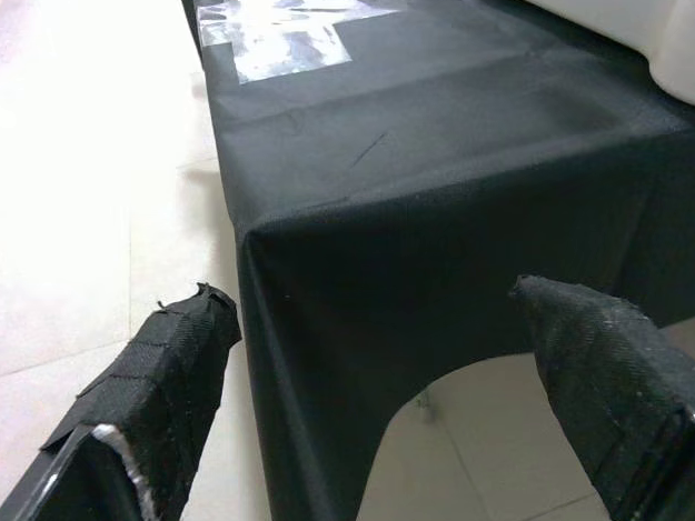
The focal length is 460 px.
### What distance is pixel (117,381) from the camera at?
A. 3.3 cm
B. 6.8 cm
B. 6.8 cm

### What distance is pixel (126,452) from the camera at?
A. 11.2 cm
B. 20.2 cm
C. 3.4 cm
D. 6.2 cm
D. 6.2 cm

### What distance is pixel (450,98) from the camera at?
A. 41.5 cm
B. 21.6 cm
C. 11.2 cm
B. 21.6 cm

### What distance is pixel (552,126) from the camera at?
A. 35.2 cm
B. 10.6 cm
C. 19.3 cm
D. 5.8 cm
C. 19.3 cm

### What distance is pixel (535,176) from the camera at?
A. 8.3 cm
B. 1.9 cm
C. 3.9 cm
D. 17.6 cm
D. 17.6 cm

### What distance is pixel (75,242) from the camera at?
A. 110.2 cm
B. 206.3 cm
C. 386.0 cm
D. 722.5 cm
A. 110.2 cm

